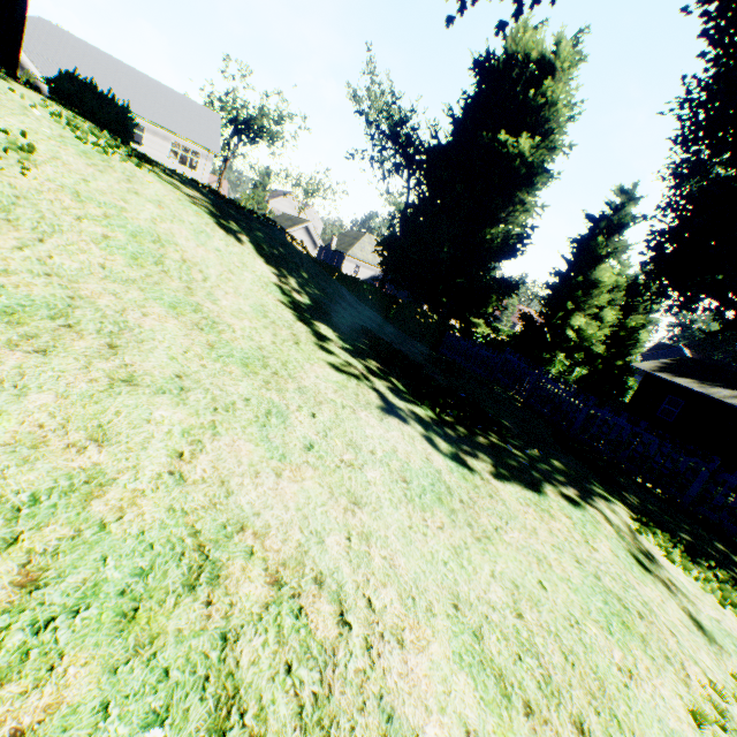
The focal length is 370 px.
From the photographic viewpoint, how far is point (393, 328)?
10.5m

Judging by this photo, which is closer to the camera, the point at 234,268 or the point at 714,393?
the point at 234,268

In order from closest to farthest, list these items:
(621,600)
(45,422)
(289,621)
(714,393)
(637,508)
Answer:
(289,621), (45,422), (621,600), (637,508), (714,393)

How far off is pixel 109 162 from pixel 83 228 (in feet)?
8.00

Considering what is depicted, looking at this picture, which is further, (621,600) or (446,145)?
(446,145)

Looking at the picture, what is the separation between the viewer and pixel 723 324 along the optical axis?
21.9 meters

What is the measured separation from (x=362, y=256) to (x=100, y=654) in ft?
200

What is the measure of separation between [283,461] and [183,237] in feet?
13.0

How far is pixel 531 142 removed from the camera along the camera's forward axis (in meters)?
27.0

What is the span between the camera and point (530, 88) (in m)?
28.1

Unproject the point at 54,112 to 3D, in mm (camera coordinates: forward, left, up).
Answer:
(5305, 4517, 3688)

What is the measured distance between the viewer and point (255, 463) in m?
2.14

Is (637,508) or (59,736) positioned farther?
(637,508)

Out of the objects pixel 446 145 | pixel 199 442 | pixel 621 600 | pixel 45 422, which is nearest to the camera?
pixel 45 422

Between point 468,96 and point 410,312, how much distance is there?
67.0 feet

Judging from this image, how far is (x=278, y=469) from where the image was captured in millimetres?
2199

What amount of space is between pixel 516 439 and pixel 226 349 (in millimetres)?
4426

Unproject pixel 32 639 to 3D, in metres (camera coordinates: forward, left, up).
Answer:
(1.06, 0.96, -0.78)

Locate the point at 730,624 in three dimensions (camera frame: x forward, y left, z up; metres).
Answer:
(3.45, -3.39, -2.40)

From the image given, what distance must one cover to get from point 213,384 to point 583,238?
33.6 m

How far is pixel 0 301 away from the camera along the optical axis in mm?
2246

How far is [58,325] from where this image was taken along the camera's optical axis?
2.31m

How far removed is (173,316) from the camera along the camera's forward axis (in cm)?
321
